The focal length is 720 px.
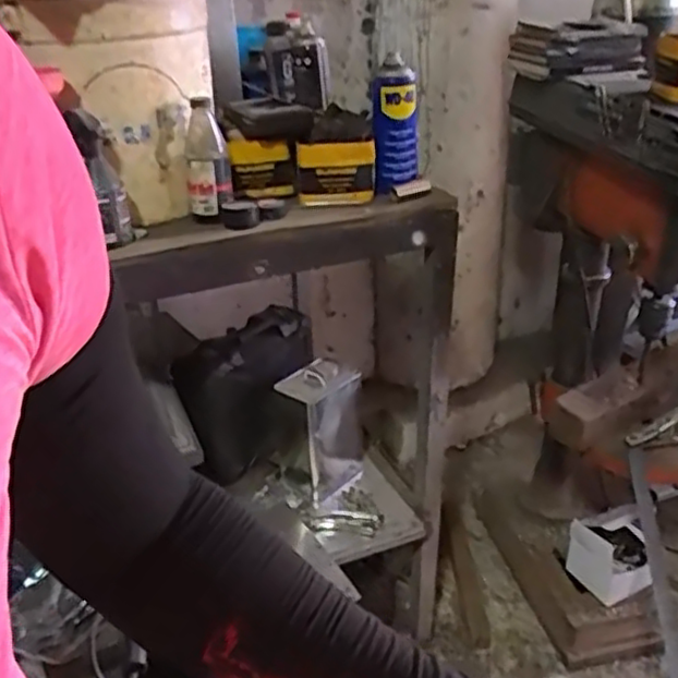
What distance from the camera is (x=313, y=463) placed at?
1445 mm

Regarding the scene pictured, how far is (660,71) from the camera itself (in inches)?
48.84

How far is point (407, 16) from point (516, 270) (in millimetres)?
1034

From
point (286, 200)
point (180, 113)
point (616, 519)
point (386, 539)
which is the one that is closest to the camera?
point (180, 113)

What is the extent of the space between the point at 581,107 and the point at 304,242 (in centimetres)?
63.4

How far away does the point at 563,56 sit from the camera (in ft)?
4.47

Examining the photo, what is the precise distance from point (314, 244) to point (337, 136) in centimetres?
16.3

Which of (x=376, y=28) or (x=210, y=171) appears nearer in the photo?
(x=210, y=171)

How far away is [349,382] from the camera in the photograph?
4.841ft

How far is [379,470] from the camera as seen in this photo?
1587mm

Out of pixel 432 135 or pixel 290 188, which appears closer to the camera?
pixel 290 188

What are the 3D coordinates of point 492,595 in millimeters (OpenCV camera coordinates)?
(384, 643, 1815)

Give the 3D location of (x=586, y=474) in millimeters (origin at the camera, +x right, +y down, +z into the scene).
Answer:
(624, 342, 1823)

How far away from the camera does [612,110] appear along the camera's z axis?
1.23m

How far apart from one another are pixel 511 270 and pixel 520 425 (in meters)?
0.54

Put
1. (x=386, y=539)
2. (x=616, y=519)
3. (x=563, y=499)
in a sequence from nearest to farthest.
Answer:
(x=386, y=539) < (x=616, y=519) < (x=563, y=499)

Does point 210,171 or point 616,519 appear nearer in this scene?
point 210,171

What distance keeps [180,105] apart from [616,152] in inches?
29.29

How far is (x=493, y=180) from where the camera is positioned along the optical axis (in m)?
2.11

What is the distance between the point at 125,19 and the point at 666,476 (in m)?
1.20

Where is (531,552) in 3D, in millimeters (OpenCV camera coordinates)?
(477, 529, 1796)

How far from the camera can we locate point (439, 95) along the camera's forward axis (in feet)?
6.32

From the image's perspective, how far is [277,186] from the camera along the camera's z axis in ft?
3.70
